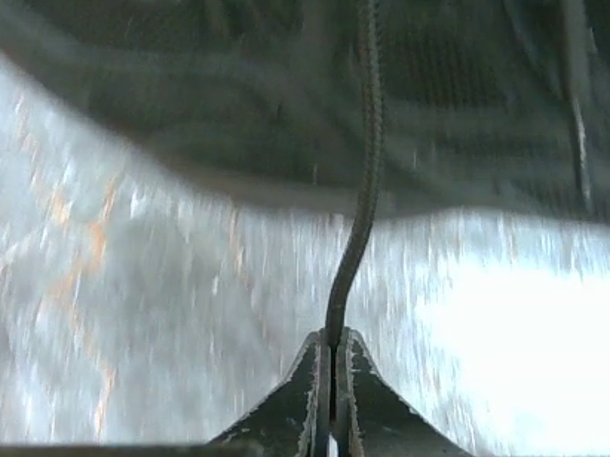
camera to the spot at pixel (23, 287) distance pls Estimated at 21.3 cm.
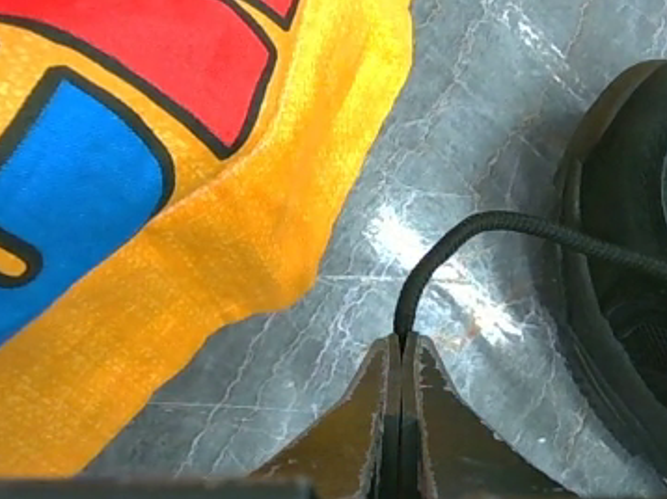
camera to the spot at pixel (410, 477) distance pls Estimated at 8.2 cm.
